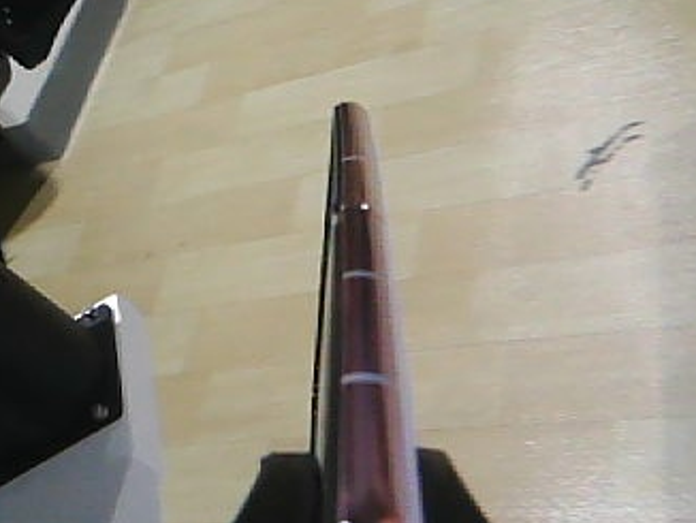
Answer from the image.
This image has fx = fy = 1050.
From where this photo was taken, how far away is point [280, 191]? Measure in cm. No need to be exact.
180 cm or so.
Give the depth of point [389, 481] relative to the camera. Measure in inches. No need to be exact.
Roughly 4 in.
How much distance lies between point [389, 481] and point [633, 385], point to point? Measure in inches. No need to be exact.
I get 49 in.
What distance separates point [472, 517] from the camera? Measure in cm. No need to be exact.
Its depth is about 10 cm.
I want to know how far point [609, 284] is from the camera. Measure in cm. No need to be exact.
Its depth is about 138 cm.
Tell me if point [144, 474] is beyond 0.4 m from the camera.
Yes.
